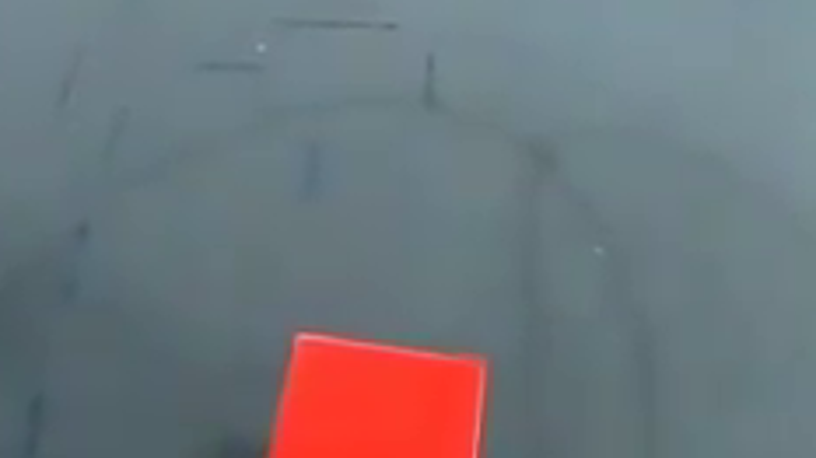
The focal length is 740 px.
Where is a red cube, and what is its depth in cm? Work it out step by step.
Pixel: (372, 445)
Edges: (275, 430), (473, 455)
Span in pixels = sqrt((473 - 275)^2 + (455 - 430)^2) = 200 px
Actual span ≈ 3.1 cm
Distance = focal length * actual span / span in pixels = 740 * 3.1 / 200 = 11.5 cm
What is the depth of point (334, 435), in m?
0.112
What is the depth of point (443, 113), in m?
0.304
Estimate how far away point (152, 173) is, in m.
0.280
